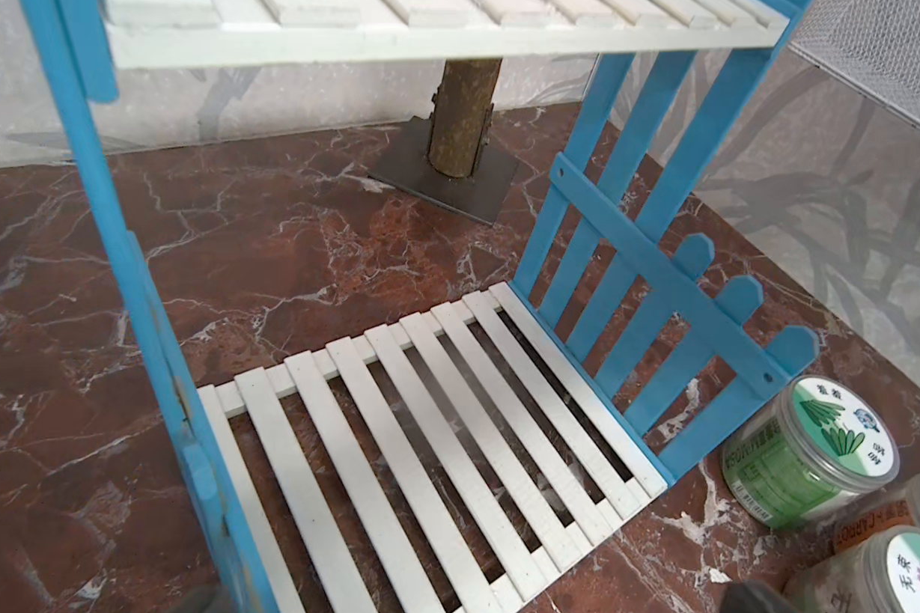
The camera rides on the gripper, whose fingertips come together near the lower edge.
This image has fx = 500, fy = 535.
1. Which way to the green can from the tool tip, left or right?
right
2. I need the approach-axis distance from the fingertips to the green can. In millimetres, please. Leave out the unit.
209
